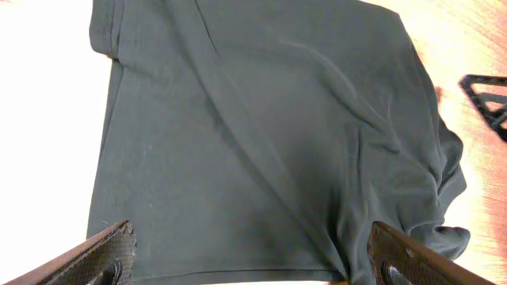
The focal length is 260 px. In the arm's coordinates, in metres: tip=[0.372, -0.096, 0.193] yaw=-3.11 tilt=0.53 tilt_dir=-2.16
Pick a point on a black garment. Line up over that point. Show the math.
Black garment: at (279, 141)
Spot straight below the gripper: (194, 165)
Offset right in the picture: about 0.104 m
Offset up in the picture: about 0.029 m
Picture right, in the arm's axes = (cos(yaw), sin(yaw)) = (cos(-3.11), sin(-3.11)) = (-1.000, -0.032)
Picture up, in the arm's axes = (-sin(yaw), cos(yaw)) = (0.032, -1.000)
Move = offset right * picture right + offset up * picture up = 0.104 * (-1.000, -0.032) + 0.029 * (0.032, -1.000) = (-0.103, -0.032) m
Target = tip + move = (0.372, -0.096) + (-0.103, -0.032) = (0.269, -0.128) m
Length of the move = sqrt((-0.103)^2 + (-0.032)^2) = 0.108 m
Already lined up (within 0.02 m)? 0.108 >= 0.02, so no
